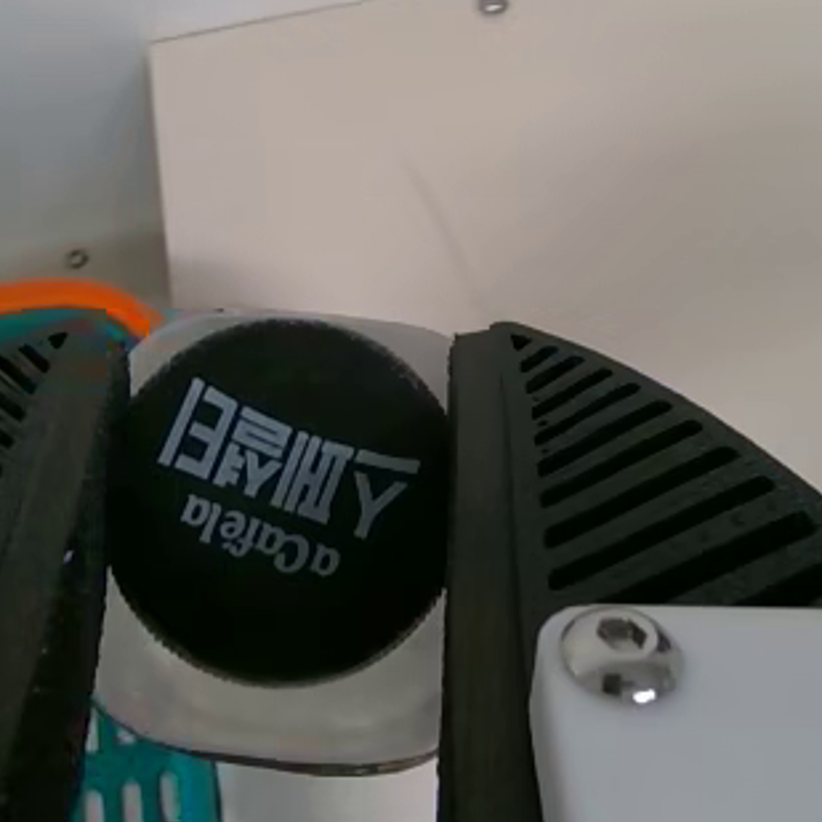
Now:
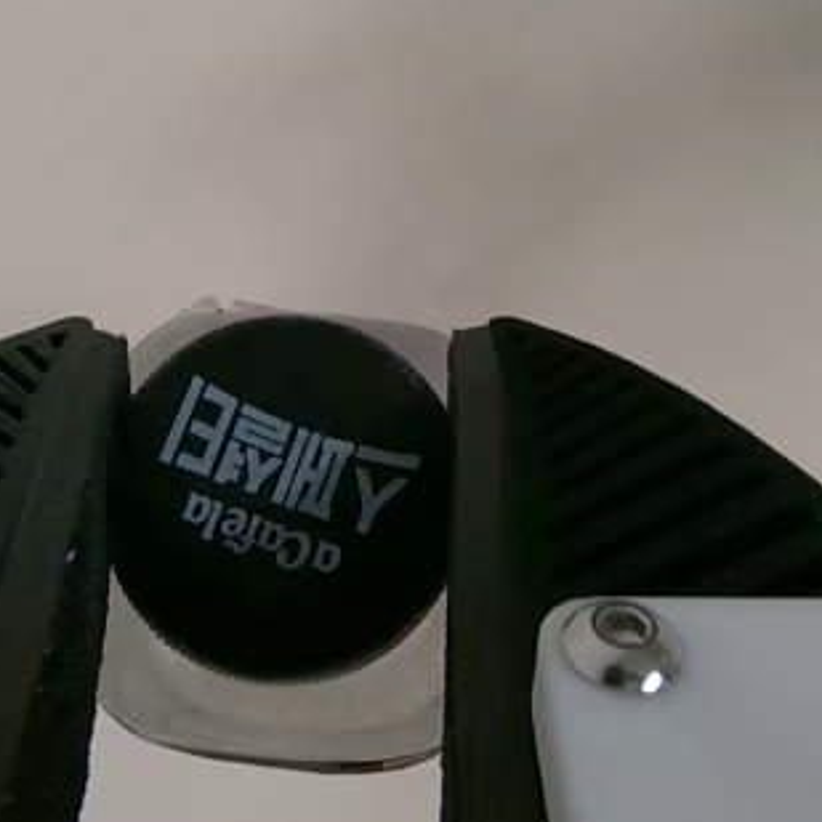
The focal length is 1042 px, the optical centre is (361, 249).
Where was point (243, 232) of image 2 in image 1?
out of view
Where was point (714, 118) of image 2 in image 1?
out of view
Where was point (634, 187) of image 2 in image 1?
out of view
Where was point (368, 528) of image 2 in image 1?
moved
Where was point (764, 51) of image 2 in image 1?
out of view
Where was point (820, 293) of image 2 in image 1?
out of view
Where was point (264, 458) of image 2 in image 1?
moved
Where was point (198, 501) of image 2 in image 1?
moved
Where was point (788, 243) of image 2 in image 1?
out of view
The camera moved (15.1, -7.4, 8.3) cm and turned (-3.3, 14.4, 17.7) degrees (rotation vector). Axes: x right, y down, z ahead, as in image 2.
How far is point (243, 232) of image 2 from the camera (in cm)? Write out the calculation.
In image 1: out of view, so can't triangulate
Estimated depth ≈ 38.2 cm
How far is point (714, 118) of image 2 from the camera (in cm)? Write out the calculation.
In image 1: out of view, so can't triangulate
Estimated depth ≈ 40.0 cm
